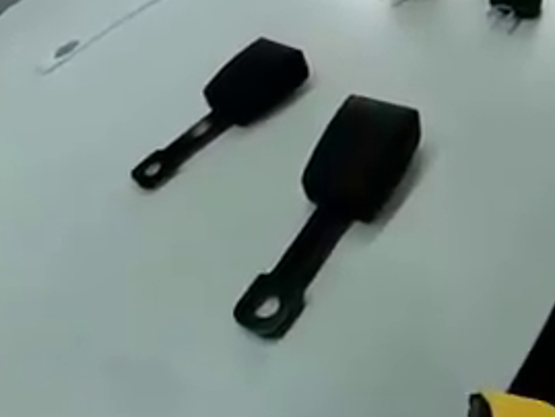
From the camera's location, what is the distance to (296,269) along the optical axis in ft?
0.77

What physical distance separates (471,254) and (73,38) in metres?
0.56

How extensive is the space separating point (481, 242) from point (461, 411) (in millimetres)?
92

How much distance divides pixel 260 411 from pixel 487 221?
0.16m

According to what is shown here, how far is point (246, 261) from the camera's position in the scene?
0.25 m

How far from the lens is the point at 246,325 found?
0.714 ft

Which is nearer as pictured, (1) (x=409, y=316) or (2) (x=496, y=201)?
(1) (x=409, y=316)

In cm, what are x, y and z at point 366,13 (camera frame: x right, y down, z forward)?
(9.1, -18.7, 39.2)

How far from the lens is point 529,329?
18.7 cm

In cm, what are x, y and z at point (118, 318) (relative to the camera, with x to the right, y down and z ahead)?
(-9.1, 6.6, 23.9)

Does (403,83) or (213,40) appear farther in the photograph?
(213,40)

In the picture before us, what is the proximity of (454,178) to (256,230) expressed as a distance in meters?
0.12

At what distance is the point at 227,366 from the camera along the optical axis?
0.690 ft

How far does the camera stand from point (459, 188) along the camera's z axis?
0.810 ft

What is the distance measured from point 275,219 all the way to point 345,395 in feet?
0.37

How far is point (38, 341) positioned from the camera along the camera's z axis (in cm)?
23.7

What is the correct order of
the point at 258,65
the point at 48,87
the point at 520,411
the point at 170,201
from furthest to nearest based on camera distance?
the point at 48,87 > the point at 258,65 > the point at 170,201 > the point at 520,411

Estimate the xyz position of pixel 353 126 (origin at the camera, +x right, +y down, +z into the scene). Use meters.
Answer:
(0.046, -0.048, 0.255)

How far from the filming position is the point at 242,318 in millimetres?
220

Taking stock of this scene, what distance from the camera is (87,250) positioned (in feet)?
0.91

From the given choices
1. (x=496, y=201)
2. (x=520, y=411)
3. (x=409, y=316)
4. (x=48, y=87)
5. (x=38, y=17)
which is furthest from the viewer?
(x=38, y=17)

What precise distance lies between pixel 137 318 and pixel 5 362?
10.1cm
